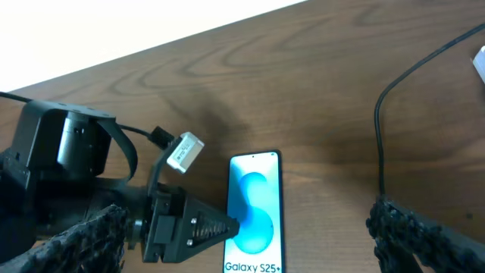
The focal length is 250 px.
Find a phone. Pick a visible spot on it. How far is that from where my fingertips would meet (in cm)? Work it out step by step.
Where the fingertips would meet: at (239, 225), depth: about 9.5 cm
Phone: at (255, 249), depth: about 29.6 cm
Ahead = object depth - fingertip depth = 29.6 - 9.5 = 20.1 cm
Right of the fingertips: about 1.8 cm
Down from the fingertips: about 10.3 cm
Total distance = sqrt(ahead^2 + right^2 + down^2) = sqrt(20.1^2 + 1.8^2 + 10.3^2) = 22.7 cm
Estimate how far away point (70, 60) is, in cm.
62.1
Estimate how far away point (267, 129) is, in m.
0.370
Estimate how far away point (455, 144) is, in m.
0.273
